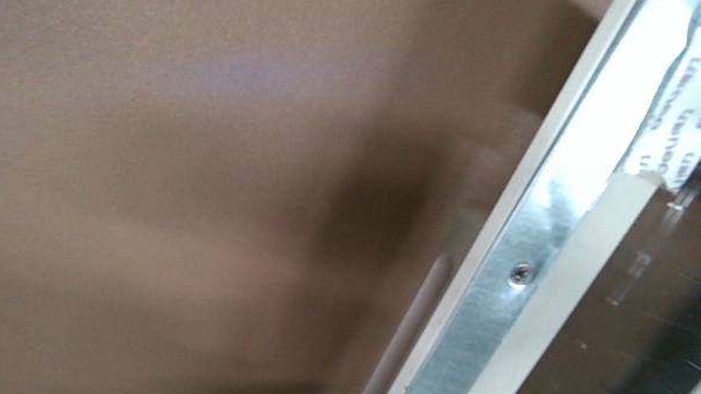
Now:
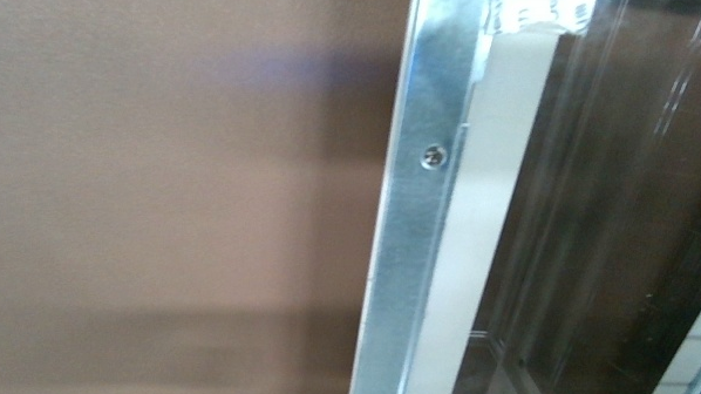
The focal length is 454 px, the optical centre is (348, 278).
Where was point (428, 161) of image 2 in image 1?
[514, 277]
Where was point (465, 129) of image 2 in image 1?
[558, 253]
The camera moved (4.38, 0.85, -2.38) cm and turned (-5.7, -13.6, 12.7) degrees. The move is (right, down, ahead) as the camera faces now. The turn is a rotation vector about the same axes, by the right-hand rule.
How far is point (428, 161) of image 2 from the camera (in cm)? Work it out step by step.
Same point in image 1: (514, 277)
Lens distortion: small
Without the rotation = (514, 277) rotated by (5.7, 13.6, -12.7) degrees = (642, 174)
Disparity in x = 642 - 428 = 214 px
Pixels from centre = 642 - 348 = 294 px
Depth = (focal length * move right - pixels from centre * move ahead) / disparity = (454 * 4.38 - 294 * (-2.38)) / 214 = (1988.52 - (-699.72)) / 214 = 2688.24 / 214 = 12.6 cm
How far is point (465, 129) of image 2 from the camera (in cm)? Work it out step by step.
Same point in image 1: (558, 253)
Lens distortion: small
Without the rotation = (558, 253) rotated by (5.7, 13.6, -12.7) degrees = (694, 133)
Disparity in x = 694 - 465 = 229 px
Pixels from centre = 694 - 348 = 346 px
Depth = (focal length * move right - pixels from centre * move ahead) / disparity = (454 * 4.38 - 346 * (-2.38)) / 229 = (1988.52 - (-823.48)) / 229 = 2812 / 229 = 12.3 cm
